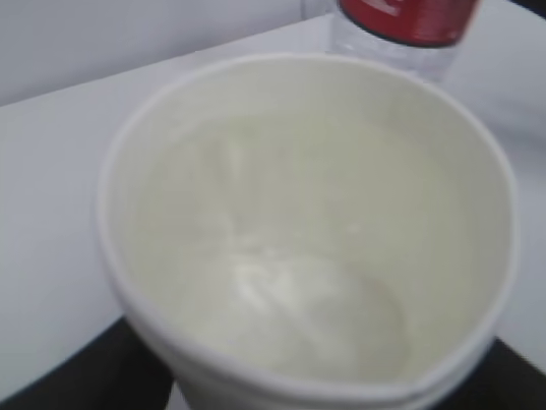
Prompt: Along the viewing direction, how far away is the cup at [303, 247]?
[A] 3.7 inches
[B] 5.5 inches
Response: B

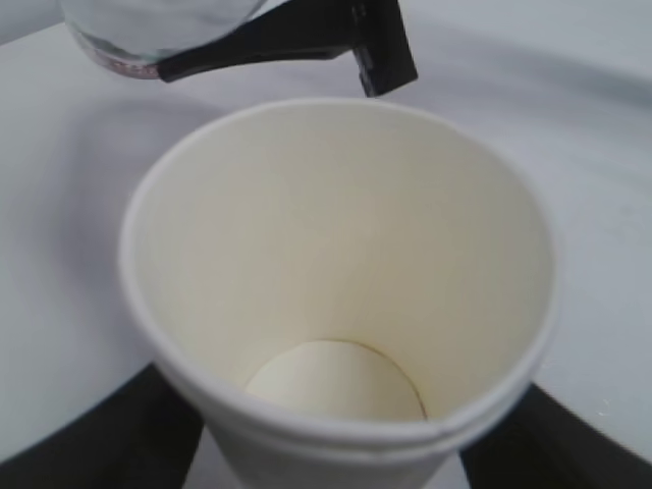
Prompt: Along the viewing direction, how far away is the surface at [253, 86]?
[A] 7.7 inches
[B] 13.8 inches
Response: B

